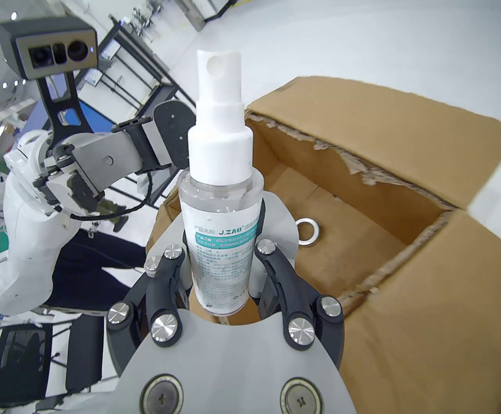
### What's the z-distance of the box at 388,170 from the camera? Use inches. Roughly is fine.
About 6 in.

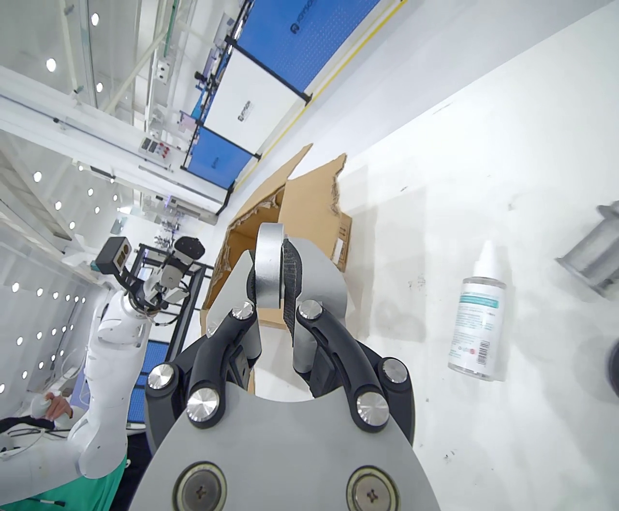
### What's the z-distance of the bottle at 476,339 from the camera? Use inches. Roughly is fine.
About 8 in.

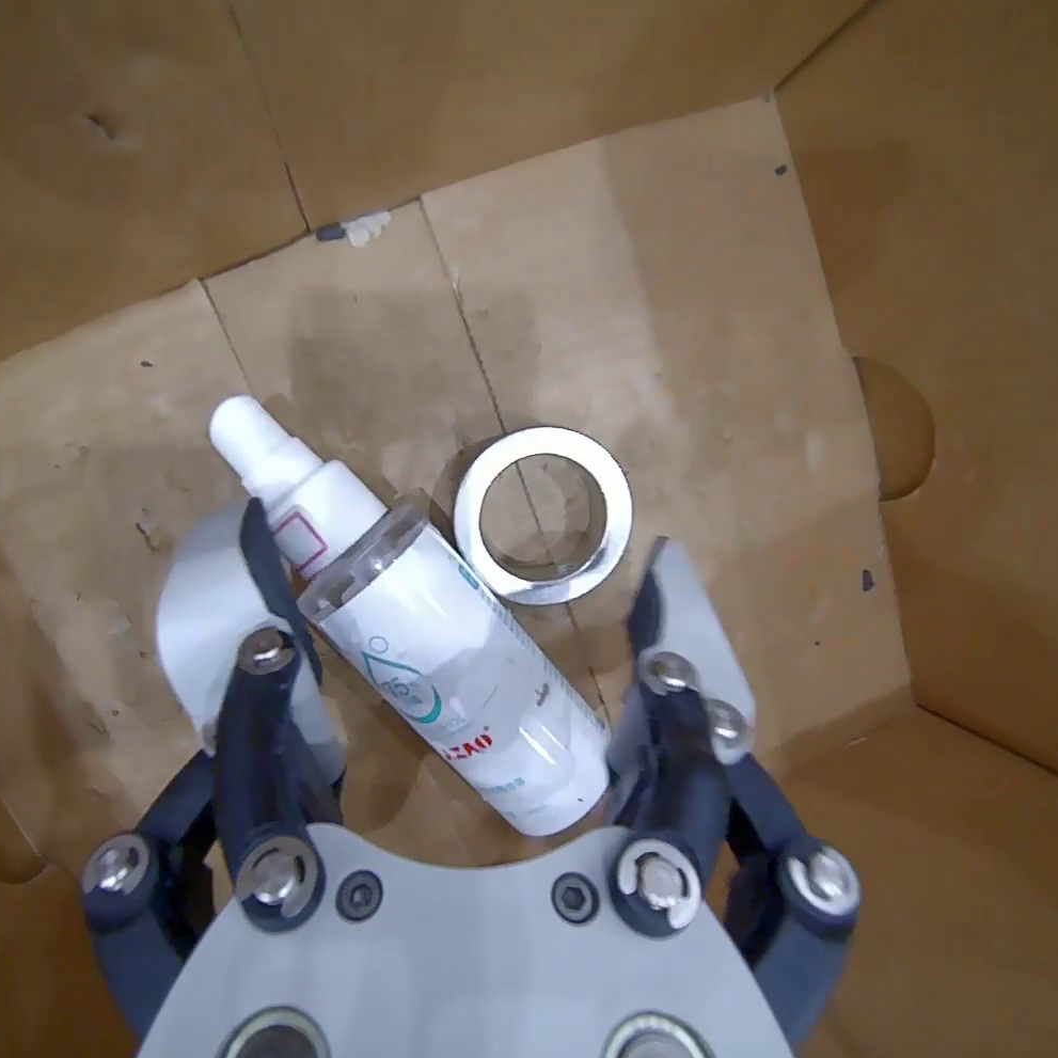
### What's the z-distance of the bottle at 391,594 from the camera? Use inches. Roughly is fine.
About 4 in.

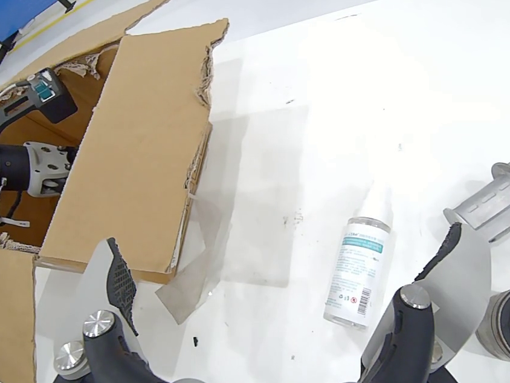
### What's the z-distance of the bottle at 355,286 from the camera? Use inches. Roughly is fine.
About 10 in.

